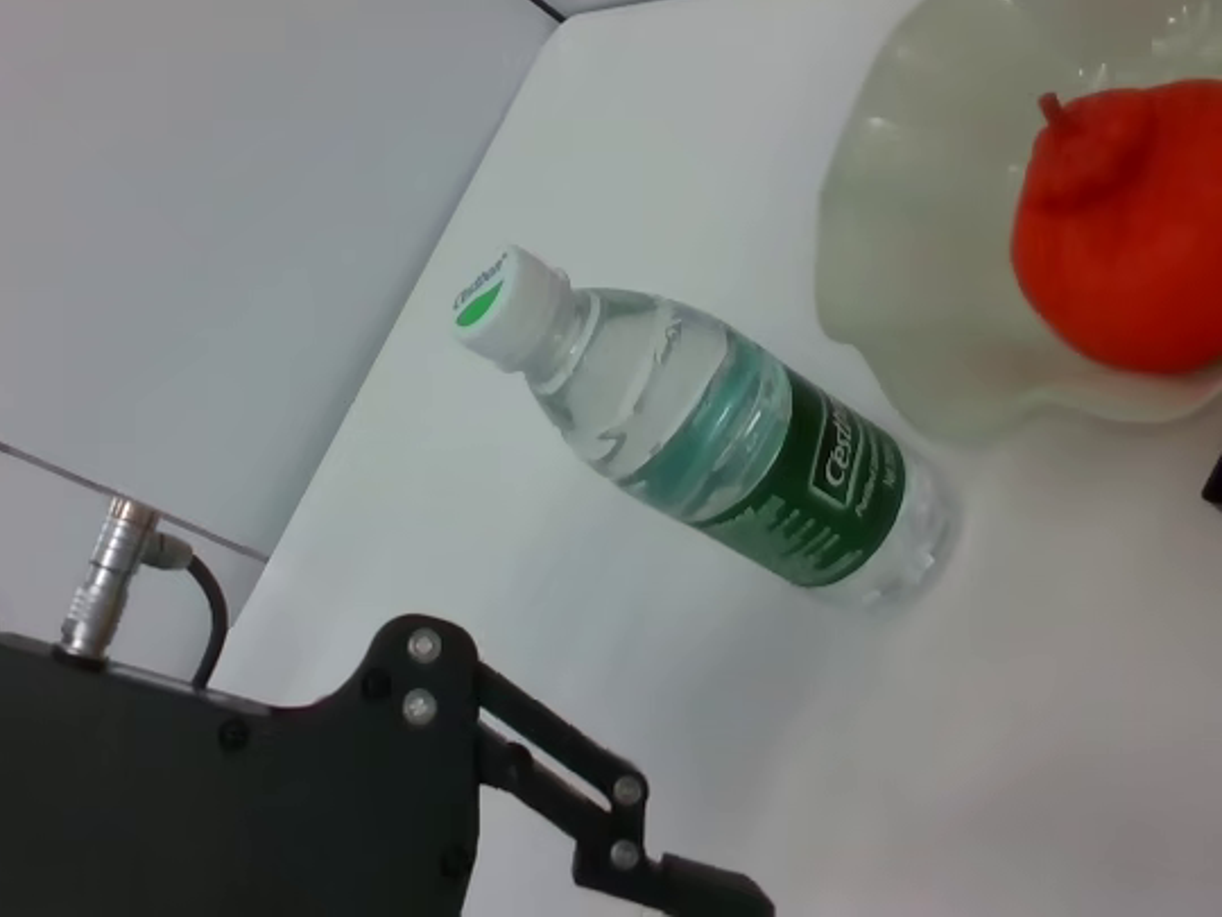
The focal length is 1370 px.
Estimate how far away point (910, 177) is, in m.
0.48
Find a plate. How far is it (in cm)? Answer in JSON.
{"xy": [928, 216], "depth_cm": 47.2}
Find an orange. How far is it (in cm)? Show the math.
Position in the image: (1130, 227)
Edge pixels: (1116, 91), (1116, 367)
Size in the image = 367 - 91 = 276 px
Real size ~ 7.6 cm
Distance from the camera = focal length * real size / size in the image = 1370 * 7.6 / 276 = 37.7 cm
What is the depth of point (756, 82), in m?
0.67
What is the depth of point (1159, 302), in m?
0.37
